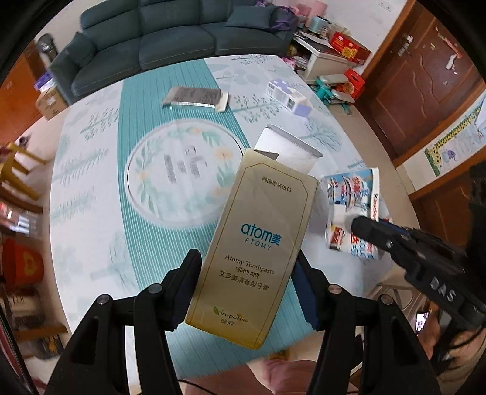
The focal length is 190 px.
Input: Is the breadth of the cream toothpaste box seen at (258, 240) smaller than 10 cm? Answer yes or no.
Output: yes
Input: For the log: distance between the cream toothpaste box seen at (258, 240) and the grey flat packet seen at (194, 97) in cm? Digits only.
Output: 32
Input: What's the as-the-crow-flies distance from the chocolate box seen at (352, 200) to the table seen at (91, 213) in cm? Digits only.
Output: 34
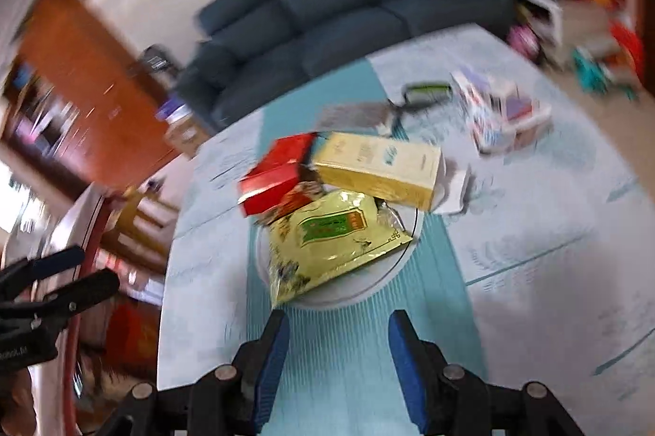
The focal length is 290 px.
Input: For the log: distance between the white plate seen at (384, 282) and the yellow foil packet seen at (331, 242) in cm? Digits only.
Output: 6
